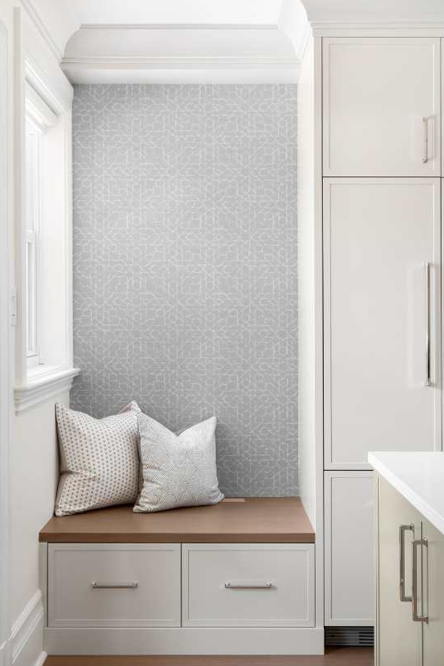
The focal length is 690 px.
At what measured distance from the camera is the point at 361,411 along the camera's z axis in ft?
9.06

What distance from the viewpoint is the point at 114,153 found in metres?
3.30

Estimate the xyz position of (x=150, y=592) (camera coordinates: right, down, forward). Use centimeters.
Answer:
(-28, 103, 276)

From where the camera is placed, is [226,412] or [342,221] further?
[226,412]

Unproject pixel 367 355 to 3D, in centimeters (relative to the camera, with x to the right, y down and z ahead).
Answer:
(58, 9, 276)

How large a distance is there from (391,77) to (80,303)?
1.72 m

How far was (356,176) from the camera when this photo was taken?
2.74 m

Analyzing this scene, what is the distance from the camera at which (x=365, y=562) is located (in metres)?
2.75

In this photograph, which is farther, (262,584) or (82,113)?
(82,113)

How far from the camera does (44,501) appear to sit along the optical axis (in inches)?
111

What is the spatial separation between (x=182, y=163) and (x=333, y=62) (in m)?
0.89

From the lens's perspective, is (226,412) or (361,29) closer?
(361,29)

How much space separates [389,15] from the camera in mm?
2715

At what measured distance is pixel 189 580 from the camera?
2759 millimetres

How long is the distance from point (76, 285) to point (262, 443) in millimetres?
1173

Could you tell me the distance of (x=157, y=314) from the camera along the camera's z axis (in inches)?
130

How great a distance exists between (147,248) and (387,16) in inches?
57.3

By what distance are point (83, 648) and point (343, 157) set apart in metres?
2.21

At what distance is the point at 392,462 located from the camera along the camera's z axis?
1840 mm

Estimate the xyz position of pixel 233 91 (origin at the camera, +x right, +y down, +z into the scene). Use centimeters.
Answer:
(6, -117, 330)

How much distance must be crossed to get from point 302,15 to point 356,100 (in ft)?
1.32
